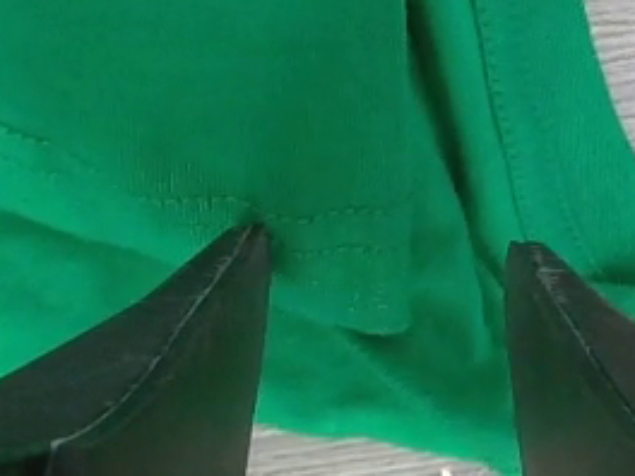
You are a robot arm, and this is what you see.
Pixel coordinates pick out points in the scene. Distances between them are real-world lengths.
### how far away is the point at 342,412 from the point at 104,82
around 76 mm

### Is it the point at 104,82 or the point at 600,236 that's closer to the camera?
the point at 104,82

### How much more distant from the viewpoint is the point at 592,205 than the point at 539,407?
around 63 mm

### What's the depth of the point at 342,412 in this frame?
around 183 mm

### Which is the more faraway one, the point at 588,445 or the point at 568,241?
the point at 568,241

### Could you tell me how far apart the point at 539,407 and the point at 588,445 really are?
around 26 mm

